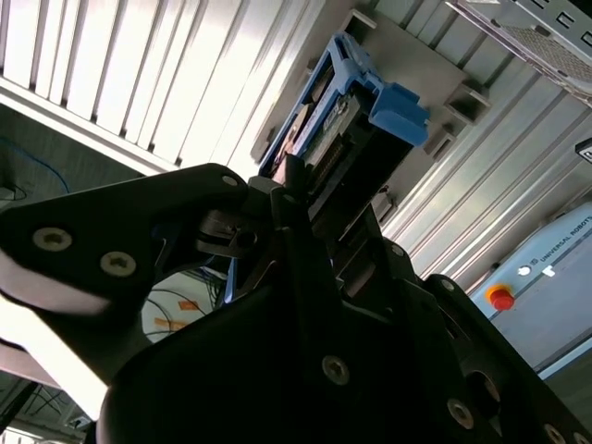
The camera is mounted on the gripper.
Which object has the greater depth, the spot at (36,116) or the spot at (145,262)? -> the spot at (36,116)
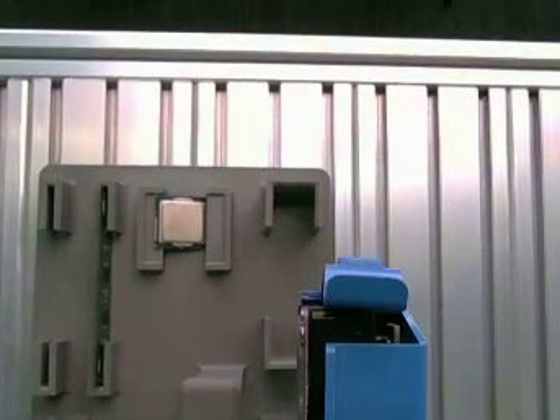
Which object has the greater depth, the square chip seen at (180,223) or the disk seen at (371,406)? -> the square chip
